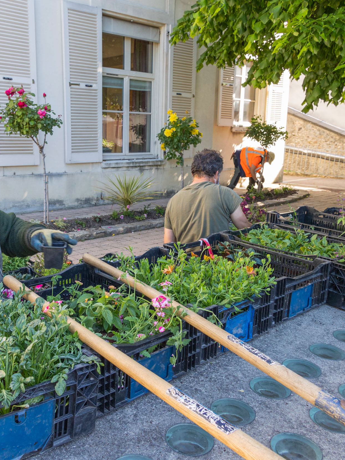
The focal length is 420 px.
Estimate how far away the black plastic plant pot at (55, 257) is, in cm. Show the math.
Endpoints: (57, 240), (57, 269)
True size ≈ 13.3 cm
Apparent size = 269 − 240 = 29 px
Distance from the camera = focal length × true size / apparent size = 420 × 13.3 / 29 = 192.6 cm
